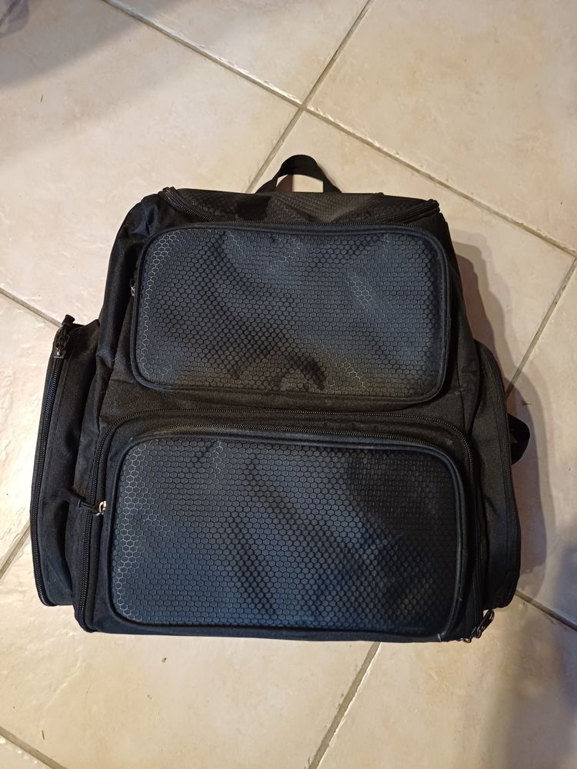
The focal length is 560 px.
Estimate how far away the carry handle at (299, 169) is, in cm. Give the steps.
Endpoints: (256, 190), (340, 190)
Real size ≈ 8.4 cm
Size in the image = 340 - 256 = 84 px
Distance = focal length · real size / size in the image = 560 · 8.4 / 84 = 56.0 cm
